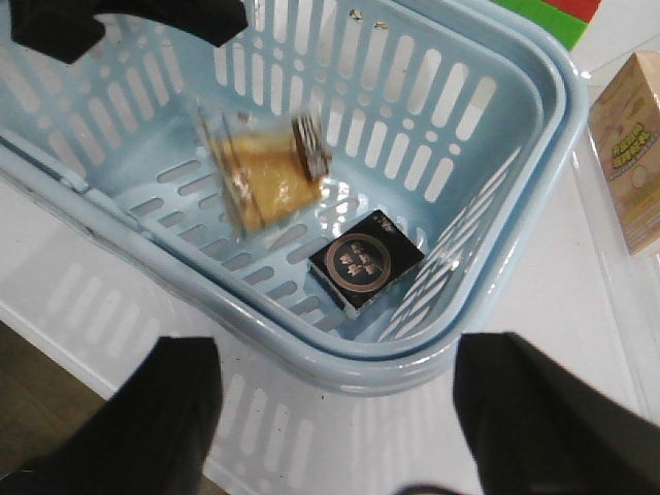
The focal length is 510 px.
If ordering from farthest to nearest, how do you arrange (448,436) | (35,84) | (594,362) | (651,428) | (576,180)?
(576,180) > (594,362) > (448,436) > (35,84) > (651,428)

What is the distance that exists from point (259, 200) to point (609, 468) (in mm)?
337

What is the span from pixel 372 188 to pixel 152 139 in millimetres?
194

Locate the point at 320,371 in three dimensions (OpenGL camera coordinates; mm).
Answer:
(-2, -51, -192)

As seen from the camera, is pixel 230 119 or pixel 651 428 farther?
pixel 230 119

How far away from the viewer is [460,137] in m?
0.348

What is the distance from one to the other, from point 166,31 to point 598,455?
0.405m

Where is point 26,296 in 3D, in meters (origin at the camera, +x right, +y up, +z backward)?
(-0.223, -0.045, -0.381)

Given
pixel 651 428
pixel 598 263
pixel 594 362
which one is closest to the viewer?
pixel 651 428

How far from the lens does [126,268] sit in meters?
0.397

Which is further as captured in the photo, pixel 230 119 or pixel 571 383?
pixel 230 119

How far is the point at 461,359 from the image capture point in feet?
0.359

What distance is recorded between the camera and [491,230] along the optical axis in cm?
22.4

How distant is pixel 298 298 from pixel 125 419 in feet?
1.011

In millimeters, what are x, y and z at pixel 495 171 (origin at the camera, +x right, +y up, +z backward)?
(105, 40, -317)

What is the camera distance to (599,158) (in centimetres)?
47.4

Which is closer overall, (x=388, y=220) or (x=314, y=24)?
(x=314, y=24)

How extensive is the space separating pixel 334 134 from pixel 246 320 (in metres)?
0.248

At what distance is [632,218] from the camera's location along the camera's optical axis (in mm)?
428

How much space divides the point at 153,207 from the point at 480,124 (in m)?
0.260

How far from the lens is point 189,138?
1.469 feet

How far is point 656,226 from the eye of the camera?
1.319 feet

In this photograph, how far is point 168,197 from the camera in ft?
1.380
